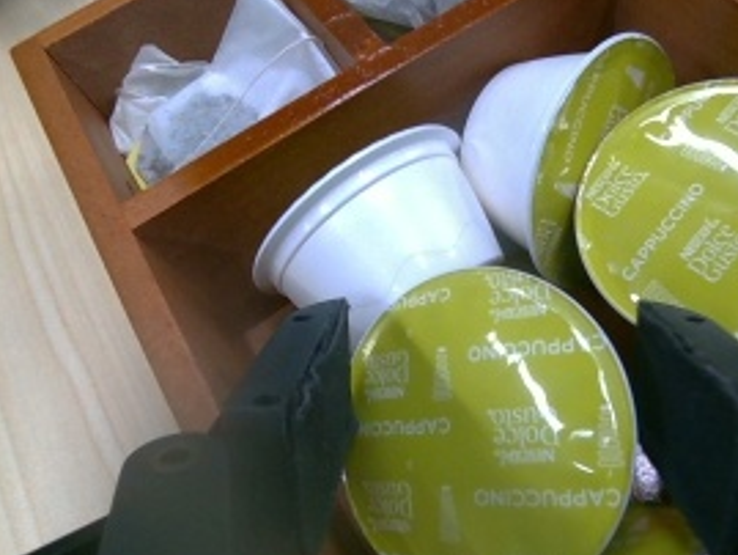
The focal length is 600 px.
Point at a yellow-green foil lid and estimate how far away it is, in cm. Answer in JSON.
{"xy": [492, 457], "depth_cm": 9.3}
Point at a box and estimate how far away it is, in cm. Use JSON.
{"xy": [176, 232], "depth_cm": 11.8}
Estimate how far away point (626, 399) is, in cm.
8.1
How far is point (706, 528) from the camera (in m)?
0.074
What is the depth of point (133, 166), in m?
0.144
